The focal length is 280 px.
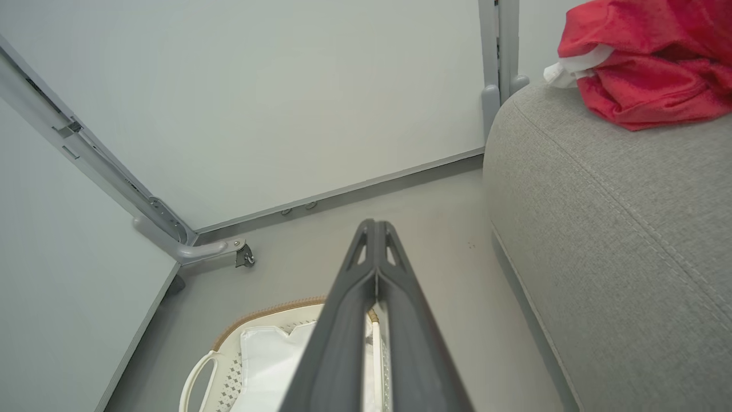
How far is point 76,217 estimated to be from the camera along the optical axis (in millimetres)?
592

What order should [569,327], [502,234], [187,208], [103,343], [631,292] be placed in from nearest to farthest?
[631,292], [569,327], [502,234], [103,343], [187,208]

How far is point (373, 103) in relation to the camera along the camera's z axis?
67.4 centimetres

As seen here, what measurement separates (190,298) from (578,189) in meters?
0.953

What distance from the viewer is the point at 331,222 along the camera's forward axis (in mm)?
847

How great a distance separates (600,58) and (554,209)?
0.147 metres

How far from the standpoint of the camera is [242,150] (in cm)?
74.4

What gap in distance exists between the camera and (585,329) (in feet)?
0.838

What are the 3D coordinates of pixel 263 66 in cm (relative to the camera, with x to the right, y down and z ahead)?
(-22.3, -30.6, 61.4)

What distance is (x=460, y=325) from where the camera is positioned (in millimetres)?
512

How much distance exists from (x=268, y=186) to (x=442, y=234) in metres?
0.505

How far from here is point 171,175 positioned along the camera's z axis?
785 millimetres

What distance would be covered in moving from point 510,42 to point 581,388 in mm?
633

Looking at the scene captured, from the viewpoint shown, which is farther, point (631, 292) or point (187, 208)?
point (187, 208)

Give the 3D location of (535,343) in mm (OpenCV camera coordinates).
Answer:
(279, 226, 452)

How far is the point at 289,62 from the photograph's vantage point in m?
0.611

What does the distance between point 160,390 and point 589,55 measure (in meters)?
0.958

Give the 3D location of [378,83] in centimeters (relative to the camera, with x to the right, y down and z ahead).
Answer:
(3.0, -28.0, 64.5)

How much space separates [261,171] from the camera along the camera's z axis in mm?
785

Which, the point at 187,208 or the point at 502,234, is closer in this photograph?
the point at 502,234

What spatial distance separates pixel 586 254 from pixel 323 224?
692mm

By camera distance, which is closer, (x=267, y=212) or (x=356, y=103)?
(x=356, y=103)

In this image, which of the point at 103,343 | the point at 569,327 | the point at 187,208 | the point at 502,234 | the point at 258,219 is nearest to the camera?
the point at 569,327
